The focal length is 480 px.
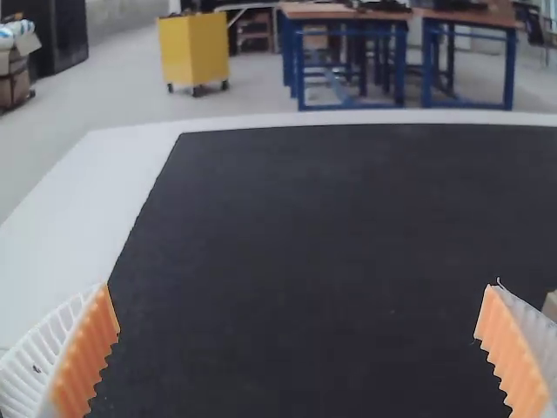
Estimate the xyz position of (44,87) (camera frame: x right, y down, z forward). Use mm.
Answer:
(-4094, -2087, 6403)

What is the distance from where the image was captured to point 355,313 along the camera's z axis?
0.42m

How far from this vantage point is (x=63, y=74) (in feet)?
24.28

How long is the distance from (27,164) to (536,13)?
27.874 feet

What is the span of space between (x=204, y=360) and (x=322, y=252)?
0.647ft

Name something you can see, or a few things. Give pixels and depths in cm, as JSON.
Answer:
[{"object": "grey floor", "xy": [104, 96], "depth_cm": 510.6}, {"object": "white table", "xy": [79, 199], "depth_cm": 67.5}, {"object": "yellow wheeled cabinet", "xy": [194, 48], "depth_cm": 445.3}]

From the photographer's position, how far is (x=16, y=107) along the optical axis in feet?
17.48

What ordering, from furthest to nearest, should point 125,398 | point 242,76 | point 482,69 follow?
point 482,69 → point 242,76 → point 125,398

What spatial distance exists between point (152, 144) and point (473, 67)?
6.24m

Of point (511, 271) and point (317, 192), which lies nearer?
point (511, 271)

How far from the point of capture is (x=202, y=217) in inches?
23.76

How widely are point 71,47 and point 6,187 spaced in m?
5.94

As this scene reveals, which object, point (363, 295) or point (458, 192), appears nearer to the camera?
point (363, 295)

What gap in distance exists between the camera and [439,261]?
1.622ft

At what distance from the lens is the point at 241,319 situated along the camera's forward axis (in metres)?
0.42

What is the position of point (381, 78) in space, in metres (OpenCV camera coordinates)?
(0.859, -1.463, 4.833)

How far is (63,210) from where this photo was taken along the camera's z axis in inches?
25.49

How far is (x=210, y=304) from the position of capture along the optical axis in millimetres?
441
